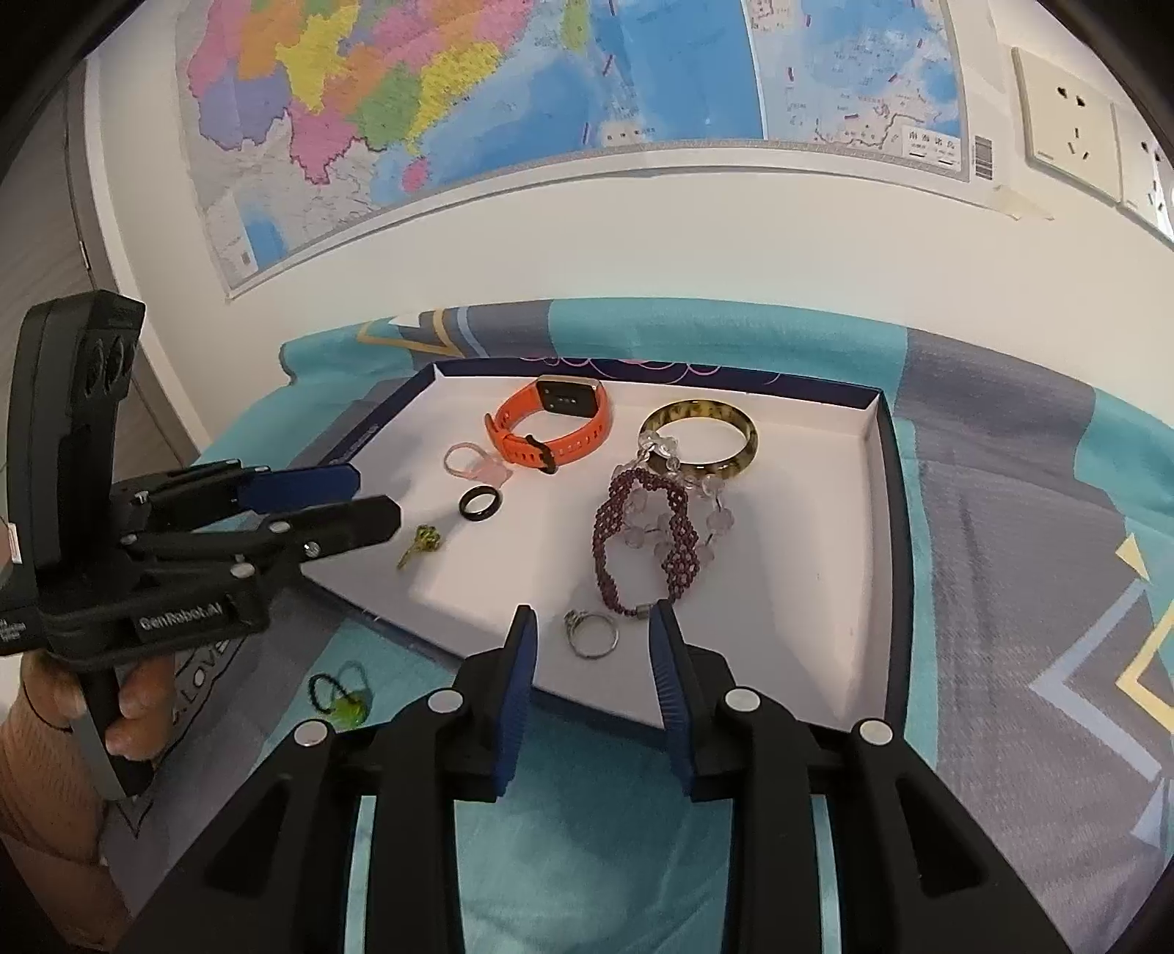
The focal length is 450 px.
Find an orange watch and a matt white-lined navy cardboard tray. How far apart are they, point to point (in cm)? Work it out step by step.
Orange watch: pixel (560, 395), depth ~ 26.0 cm
Matt white-lined navy cardboard tray: pixel (805, 597), depth ~ 15.7 cm
Difference across the image ~ 14.2 cm
Depth difference = 26.0 - 15.7 = 10.3 cm
Straight-line distance = sqrt(difference across the image**2 + depth difference**2) = sqrt(14.2**2 + 10.3**2) = 17.5 cm
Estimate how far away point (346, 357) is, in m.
0.432
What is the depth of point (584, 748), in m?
0.134
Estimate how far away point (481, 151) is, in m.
0.255
